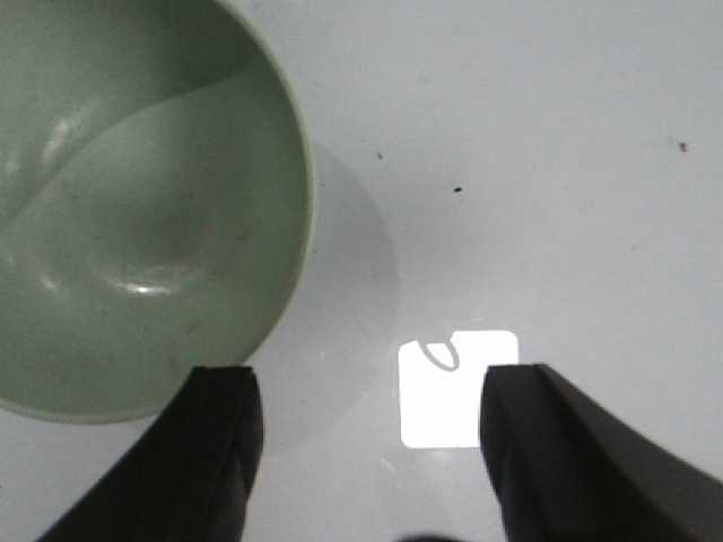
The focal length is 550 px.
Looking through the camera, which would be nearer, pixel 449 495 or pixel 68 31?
pixel 68 31

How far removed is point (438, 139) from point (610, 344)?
109 mm

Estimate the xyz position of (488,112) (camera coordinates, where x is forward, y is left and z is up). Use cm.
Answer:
(22.4, -5.2, 5.8)

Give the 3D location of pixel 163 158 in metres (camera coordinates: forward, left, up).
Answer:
(0.224, 0.078, 0.040)

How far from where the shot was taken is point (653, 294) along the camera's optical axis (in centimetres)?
22.8

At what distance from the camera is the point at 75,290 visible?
226 millimetres

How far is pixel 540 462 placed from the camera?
82 mm

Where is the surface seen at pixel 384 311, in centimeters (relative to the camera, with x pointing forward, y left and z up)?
(22.7, -1.1, -2.2)

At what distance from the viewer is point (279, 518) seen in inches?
9.10

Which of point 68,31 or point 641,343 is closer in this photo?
point 68,31

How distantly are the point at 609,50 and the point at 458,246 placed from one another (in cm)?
9.8

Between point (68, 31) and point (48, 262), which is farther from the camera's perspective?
point (48, 262)

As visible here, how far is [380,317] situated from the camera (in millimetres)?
227

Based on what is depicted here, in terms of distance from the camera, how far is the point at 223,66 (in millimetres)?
195

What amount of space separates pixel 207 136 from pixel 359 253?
0.249 feet

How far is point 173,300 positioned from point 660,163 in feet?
0.669

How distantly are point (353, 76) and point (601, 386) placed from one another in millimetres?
162

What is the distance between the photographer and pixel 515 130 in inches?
8.83

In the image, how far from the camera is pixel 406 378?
0.229m

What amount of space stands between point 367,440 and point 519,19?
180 mm

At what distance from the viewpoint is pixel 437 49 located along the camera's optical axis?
223 mm
